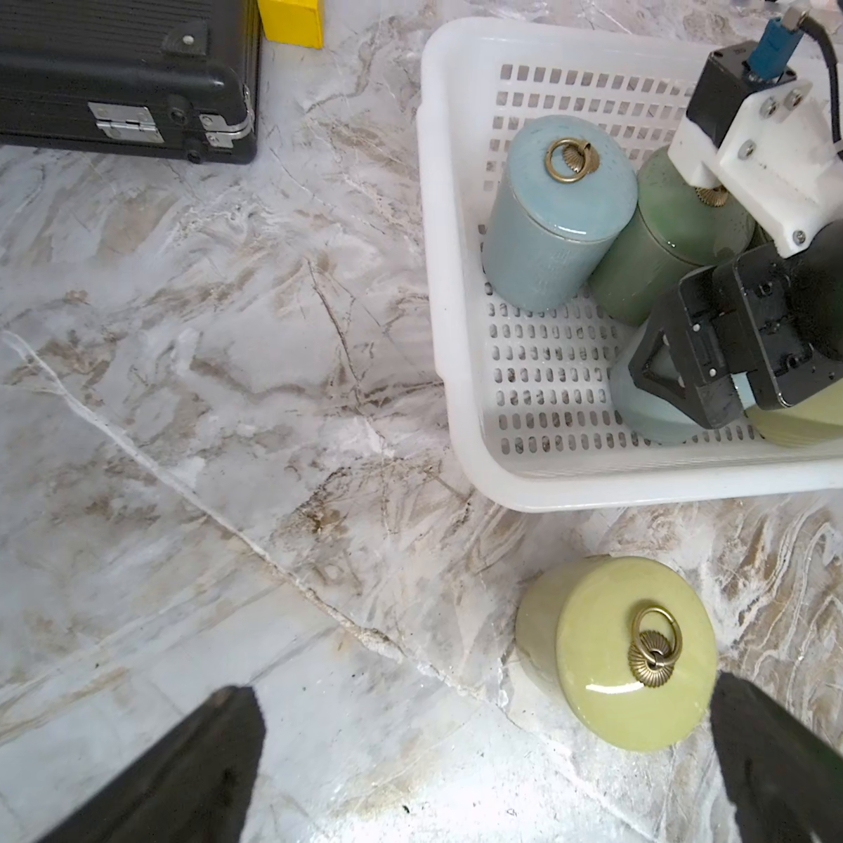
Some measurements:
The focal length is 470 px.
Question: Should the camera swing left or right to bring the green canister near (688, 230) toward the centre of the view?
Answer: right

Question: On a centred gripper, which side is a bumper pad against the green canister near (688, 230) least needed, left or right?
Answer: left

